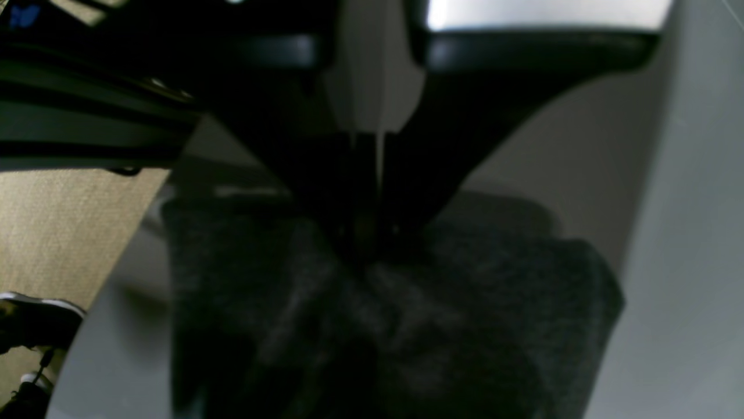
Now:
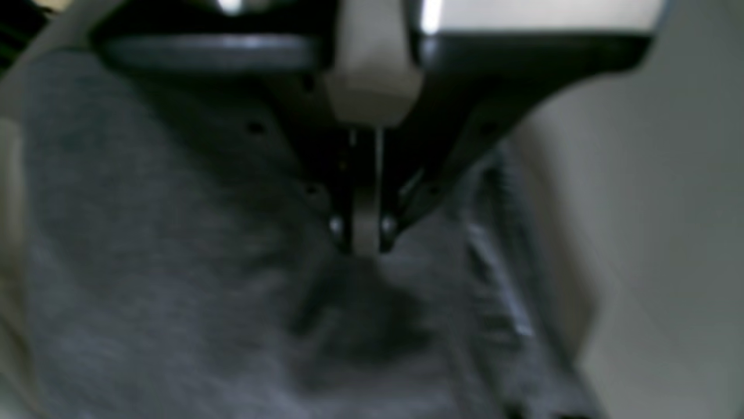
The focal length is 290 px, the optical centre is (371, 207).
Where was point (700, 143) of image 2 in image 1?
out of view
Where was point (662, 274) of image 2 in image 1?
out of view
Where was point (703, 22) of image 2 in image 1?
out of view
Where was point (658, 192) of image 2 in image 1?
out of view
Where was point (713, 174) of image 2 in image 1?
out of view
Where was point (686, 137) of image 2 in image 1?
out of view
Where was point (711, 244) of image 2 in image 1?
out of view
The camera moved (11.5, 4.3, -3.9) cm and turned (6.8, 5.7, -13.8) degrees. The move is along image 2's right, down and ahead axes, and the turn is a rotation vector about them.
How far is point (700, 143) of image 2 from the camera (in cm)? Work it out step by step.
Same point in image 1: out of view, so can't triangulate
Estimated depth ≈ 22.3 cm
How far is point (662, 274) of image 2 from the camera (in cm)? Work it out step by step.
Same point in image 1: out of view, so can't triangulate
Estimated depth ≈ 21.0 cm
